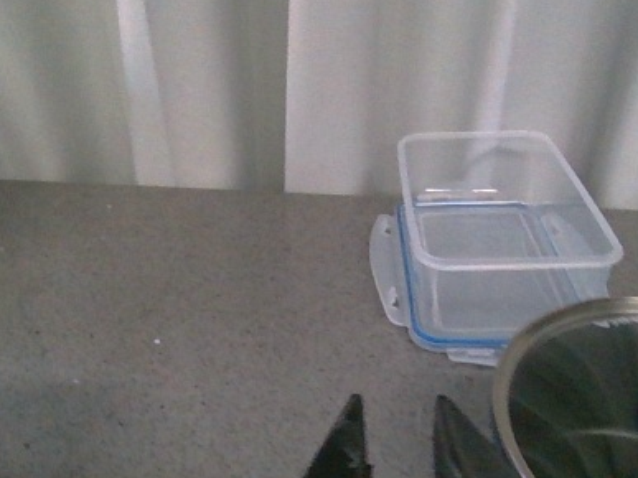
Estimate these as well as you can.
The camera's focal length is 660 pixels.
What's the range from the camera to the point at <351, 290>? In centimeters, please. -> 50.0 centimeters
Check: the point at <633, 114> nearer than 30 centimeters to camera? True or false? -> false
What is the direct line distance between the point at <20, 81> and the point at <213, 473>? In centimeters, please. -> 42.5 centimeters
